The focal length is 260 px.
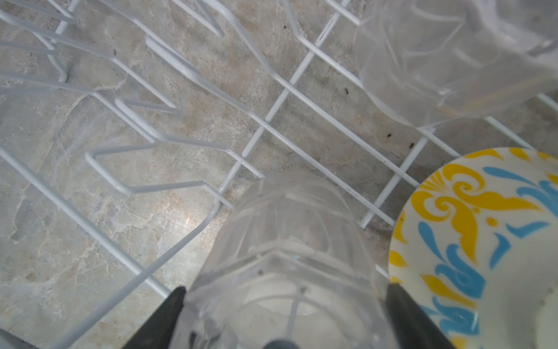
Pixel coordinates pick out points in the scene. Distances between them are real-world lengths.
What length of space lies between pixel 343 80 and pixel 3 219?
0.284 metres

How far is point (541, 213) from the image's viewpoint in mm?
104

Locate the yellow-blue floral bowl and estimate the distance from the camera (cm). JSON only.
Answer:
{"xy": [497, 242], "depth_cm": 10.7}

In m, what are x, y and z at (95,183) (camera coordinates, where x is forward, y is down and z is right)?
(0.203, 0.006, -0.140)

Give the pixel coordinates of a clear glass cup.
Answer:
(288,242)

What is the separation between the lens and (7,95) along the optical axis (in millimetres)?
204

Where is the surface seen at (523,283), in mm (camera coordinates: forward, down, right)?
(101, 39, 94)

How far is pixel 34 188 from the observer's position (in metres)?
0.210

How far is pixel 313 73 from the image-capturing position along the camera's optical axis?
0.564 ft

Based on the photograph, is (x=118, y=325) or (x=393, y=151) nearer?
(x=393, y=151)

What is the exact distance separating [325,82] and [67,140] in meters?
0.198

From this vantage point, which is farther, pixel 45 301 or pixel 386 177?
pixel 45 301

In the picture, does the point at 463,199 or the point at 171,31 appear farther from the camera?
the point at 171,31

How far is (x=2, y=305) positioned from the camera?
22.8 centimetres

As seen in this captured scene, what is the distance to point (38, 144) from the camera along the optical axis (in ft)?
0.674

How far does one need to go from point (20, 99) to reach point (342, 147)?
0.247 m

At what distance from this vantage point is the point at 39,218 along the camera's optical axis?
0.700 feet

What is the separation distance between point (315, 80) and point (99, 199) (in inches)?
7.13

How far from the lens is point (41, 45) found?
0.195 metres
